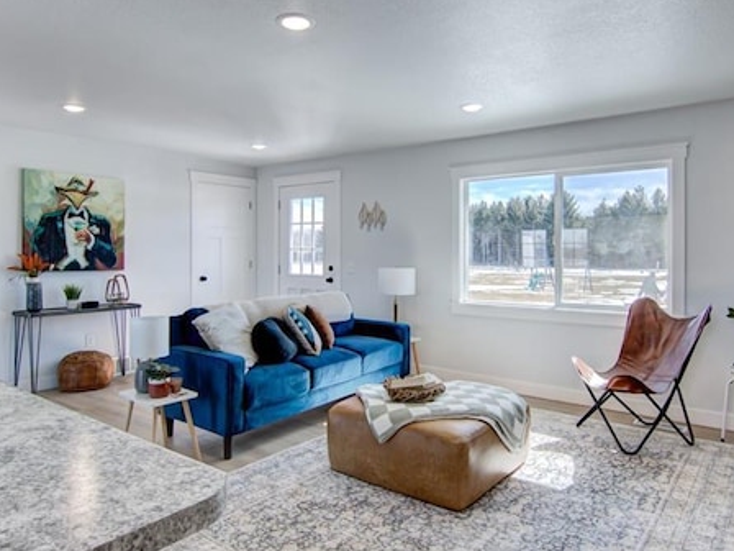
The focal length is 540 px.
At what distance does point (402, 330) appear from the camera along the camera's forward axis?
489 centimetres

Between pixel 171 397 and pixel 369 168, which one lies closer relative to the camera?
pixel 171 397

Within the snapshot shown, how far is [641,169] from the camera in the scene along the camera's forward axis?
4.24 meters

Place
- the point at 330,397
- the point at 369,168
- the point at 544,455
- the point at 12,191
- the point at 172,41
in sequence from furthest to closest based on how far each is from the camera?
the point at 369,168 → the point at 12,191 → the point at 330,397 → the point at 544,455 → the point at 172,41

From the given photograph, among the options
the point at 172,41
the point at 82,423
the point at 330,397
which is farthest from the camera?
the point at 330,397

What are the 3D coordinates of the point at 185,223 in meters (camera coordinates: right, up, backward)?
(-2.04, 0.59, -6.18)

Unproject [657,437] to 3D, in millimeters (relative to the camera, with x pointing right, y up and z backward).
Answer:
(1998, -1105, -3704)

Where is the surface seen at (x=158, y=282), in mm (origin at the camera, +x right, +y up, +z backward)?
(-2254, -76, -5948)

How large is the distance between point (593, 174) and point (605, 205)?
0.28 metres

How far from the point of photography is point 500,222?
4995 mm

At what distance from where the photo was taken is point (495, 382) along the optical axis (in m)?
4.96

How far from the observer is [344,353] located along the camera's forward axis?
13.9ft

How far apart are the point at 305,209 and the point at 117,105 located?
2.72 meters

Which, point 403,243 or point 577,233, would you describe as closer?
point 577,233

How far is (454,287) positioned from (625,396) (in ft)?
5.73

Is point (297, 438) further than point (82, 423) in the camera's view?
Yes

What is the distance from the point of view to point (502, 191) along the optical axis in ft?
16.4

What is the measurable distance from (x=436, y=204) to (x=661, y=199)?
199cm

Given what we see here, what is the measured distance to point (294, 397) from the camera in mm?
3759

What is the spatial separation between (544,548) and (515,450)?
72cm

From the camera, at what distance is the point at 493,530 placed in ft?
8.19

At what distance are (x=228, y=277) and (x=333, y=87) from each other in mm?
3684

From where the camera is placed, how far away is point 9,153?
16.0ft
